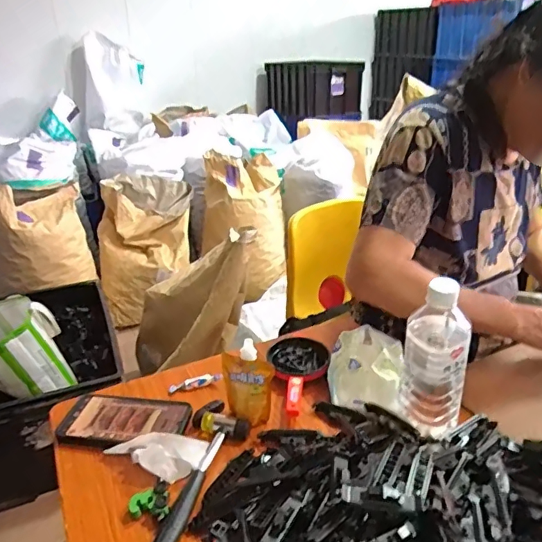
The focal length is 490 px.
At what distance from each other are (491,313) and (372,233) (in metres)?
0.208

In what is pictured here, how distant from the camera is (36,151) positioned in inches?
85.13

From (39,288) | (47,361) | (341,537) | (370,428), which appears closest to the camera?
(341,537)

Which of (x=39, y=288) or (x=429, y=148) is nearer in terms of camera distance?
(x=429, y=148)

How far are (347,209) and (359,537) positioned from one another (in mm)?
838

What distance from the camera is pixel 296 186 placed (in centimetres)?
221.4

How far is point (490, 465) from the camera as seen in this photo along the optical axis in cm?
53.7

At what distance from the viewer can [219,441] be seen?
0.604 m

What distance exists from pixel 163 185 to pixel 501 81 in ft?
5.752

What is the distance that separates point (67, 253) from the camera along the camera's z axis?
180.3 cm

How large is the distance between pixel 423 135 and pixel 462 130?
8.5 cm

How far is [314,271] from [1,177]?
177.9 centimetres

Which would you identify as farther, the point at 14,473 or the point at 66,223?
the point at 66,223

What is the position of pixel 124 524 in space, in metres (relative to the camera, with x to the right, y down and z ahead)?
(-0.155, 0.268, 0.519)

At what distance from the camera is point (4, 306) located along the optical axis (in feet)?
4.167

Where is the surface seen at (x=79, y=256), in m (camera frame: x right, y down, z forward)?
(-0.727, -0.055, 1.862)

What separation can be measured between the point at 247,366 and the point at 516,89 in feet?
1.861

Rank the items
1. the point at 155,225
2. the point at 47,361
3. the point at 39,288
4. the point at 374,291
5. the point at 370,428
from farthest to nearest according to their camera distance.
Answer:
the point at 155,225 → the point at 39,288 → the point at 47,361 → the point at 374,291 → the point at 370,428

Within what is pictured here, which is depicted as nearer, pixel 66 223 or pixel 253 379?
pixel 253 379

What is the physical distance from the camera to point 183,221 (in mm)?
2148

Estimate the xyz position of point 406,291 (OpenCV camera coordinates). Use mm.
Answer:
(189, 28, 686)

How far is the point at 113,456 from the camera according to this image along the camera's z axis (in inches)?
23.93

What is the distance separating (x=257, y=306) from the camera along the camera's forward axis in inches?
71.31
